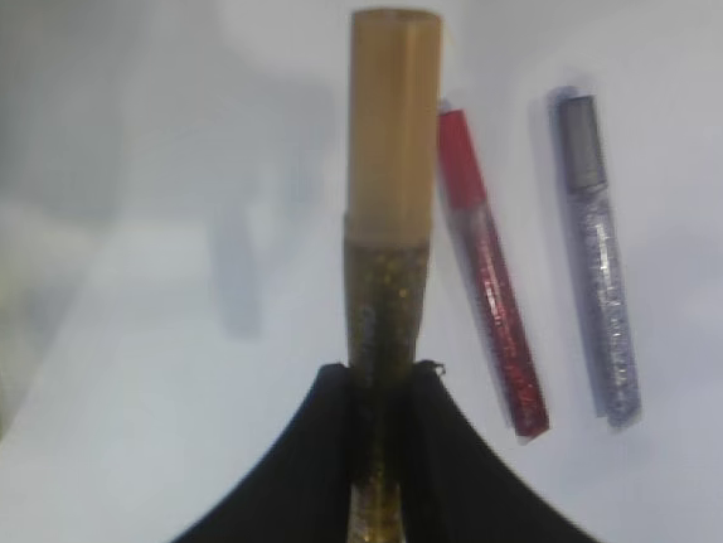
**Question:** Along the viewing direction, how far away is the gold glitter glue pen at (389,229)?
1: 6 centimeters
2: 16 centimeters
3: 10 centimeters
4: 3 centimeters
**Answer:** 3

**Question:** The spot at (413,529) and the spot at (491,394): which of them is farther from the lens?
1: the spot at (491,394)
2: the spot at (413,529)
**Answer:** 1

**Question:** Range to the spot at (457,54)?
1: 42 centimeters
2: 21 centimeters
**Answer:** 2

